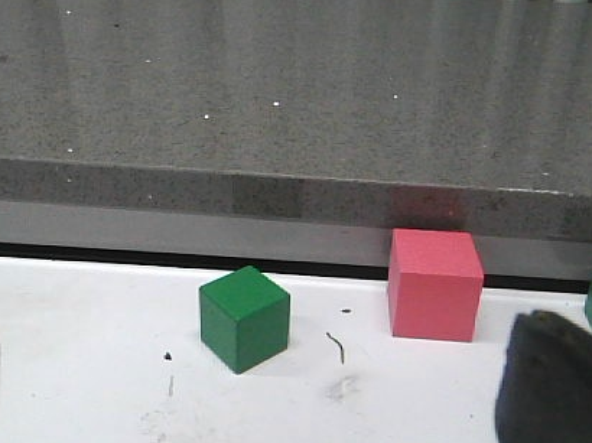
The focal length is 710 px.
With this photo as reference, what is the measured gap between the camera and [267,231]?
0.595m

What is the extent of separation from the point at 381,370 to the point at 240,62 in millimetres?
422

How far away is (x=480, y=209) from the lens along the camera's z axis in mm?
569

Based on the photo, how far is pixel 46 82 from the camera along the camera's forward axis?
72.1cm

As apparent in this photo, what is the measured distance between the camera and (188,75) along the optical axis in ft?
2.483

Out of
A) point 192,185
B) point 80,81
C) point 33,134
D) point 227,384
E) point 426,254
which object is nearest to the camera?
point 227,384

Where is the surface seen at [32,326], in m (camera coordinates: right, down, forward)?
(-0.201, 0.080, 0.540)

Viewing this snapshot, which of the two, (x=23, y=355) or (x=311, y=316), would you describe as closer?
(x=23, y=355)

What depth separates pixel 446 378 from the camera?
51.3 cm

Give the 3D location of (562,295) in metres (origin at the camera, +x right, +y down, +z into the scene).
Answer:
(0.219, 0.060, 0.602)

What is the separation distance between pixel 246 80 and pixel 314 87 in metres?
0.074

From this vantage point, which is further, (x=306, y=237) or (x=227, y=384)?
(x=306, y=237)

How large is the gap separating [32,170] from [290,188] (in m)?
0.214

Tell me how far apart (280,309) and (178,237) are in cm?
14.3

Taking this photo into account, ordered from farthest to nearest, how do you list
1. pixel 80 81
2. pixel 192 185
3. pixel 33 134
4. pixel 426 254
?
pixel 80 81 > pixel 33 134 > pixel 192 185 > pixel 426 254

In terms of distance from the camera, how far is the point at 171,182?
1.886ft

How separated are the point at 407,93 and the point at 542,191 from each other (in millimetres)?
218

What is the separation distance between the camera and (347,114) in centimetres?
67.7

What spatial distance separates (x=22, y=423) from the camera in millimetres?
461

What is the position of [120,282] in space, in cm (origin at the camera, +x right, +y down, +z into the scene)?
(-14.7, 5.1, 59.2)

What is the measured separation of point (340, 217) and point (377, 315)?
0.275 feet

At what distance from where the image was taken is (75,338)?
1.744 ft

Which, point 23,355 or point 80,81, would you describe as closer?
point 23,355
